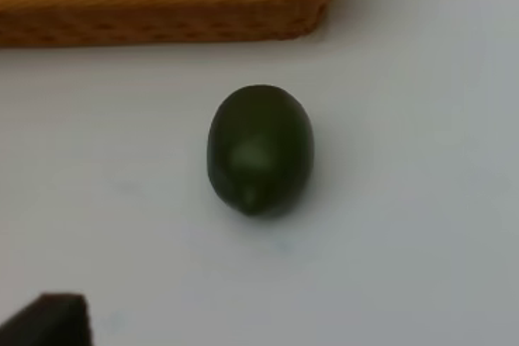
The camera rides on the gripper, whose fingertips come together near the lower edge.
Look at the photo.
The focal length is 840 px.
How far is it, along the gripper's heading, from the fingertips to the green fruit at column 259, row 146? Reply in plain English.
=> About 11.0 inches.
Left or right of the gripper: the green fruit at column 259, row 146? Reply in plain English.
=> Confirmed: left.
How far do I shift left or right to line up with the orange-tan basket at column 137, row 11? Reply in plain English.
=> Roughly 5.3 inches left for the orange-tan basket at column 137, row 11.
